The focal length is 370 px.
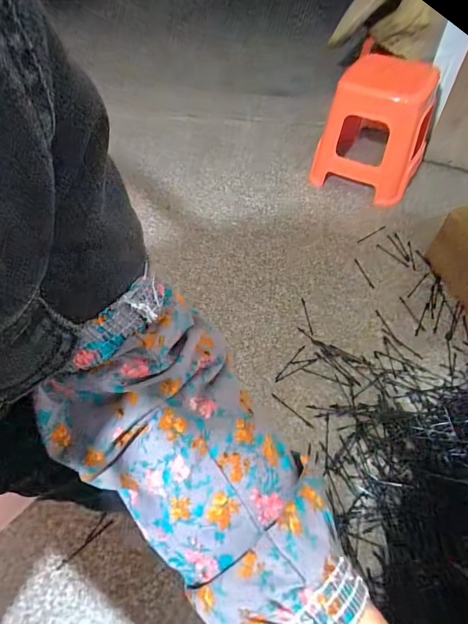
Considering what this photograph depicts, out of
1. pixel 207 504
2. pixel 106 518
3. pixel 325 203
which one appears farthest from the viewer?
pixel 325 203

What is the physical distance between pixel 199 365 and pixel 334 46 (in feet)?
6.546

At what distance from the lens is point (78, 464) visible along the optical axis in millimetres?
215

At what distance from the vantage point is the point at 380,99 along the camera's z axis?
3.679ft

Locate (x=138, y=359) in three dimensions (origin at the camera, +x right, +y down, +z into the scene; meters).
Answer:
(-0.053, 0.026, 0.202)

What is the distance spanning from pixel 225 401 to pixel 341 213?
3.598 ft

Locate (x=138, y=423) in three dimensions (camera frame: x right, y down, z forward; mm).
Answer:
(-56, 65, 214)

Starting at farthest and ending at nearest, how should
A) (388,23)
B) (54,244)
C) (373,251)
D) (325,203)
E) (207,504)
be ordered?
(388,23) → (325,203) → (373,251) → (207,504) → (54,244)

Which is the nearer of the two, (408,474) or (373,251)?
(408,474)

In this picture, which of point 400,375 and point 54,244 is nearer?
point 54,244

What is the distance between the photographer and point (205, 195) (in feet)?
4.174

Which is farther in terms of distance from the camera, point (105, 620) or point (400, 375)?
point (400, 375)

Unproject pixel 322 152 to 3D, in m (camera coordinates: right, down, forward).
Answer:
(0.302, -0.542, 1.249)

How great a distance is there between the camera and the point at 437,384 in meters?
0.838

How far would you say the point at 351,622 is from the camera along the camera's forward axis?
183 mm

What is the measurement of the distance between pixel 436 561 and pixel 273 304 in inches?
24.65

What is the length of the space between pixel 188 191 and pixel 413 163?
747mm

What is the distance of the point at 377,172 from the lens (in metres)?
1.203

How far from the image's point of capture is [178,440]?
0.208 meters

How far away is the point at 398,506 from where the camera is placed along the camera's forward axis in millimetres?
692

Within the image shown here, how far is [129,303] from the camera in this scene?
18.9cm

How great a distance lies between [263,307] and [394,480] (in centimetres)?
49.9

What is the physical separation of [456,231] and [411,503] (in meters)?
0.749
